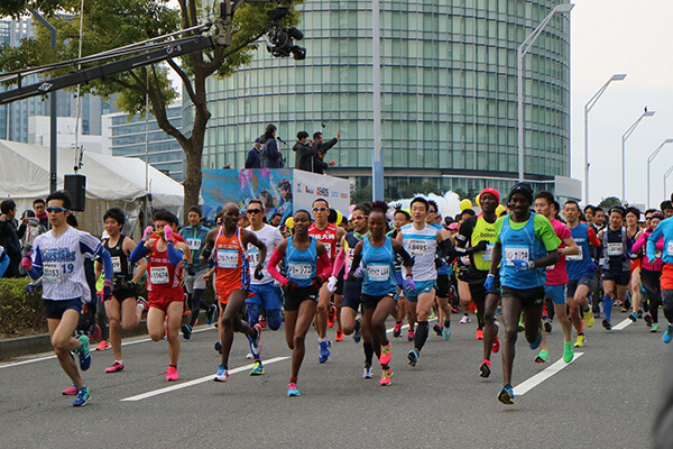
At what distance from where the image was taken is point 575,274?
46.3 ft

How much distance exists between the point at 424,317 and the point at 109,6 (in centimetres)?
1467

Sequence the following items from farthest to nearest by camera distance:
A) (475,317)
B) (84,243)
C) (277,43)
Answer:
(475,317)
(277,43)
(84,243)

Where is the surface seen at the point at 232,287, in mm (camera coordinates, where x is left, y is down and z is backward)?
(1064, 650, -10500)

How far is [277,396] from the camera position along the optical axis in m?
9.12

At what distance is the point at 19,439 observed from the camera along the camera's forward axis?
7.04 meters

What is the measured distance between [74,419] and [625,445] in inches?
163

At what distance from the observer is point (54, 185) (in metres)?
21.4

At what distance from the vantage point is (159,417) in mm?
7941

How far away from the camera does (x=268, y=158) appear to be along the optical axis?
2081cm

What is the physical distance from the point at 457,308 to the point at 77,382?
14.5m

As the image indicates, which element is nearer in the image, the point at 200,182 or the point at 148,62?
the point at 148,62

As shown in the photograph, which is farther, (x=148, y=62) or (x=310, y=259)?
(x=148, y=62)

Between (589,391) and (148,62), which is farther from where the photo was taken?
(148,62)

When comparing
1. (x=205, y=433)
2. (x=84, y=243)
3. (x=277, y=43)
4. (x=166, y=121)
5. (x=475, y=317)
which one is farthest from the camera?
(x=166, y=121)

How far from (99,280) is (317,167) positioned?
9769mm

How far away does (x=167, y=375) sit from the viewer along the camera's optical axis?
10492 millimetres

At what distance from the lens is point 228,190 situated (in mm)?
20562

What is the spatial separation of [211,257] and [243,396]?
239cm

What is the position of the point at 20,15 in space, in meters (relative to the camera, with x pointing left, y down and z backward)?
(5.88, -3.90, -19.06)

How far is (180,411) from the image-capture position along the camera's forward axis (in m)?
8.23

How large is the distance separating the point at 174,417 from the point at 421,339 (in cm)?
399

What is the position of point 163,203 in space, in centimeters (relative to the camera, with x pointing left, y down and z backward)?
(454, -54, -2681)
